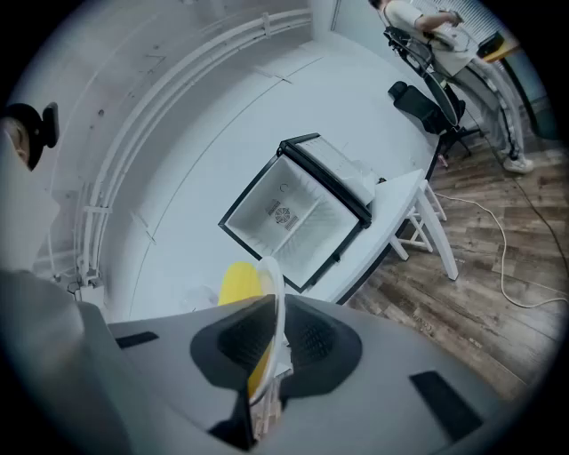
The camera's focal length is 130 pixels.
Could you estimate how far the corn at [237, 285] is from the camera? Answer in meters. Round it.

about 0.14 meters

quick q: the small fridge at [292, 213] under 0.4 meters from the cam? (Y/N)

N

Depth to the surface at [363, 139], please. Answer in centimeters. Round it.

about 109 centimeters

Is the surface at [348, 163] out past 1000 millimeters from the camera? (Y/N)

N

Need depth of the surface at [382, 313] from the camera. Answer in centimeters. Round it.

about 77 centimeters

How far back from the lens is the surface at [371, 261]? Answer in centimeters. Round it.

about 41 centimeters

